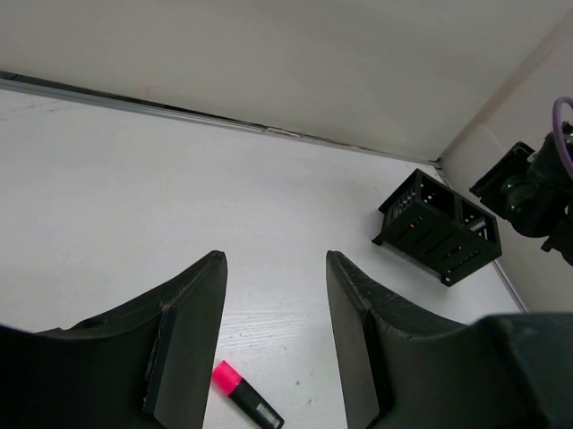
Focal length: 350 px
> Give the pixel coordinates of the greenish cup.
can't see any greenish cup
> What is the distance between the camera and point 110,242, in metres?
around 0.463 m
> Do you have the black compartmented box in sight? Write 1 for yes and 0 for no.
1
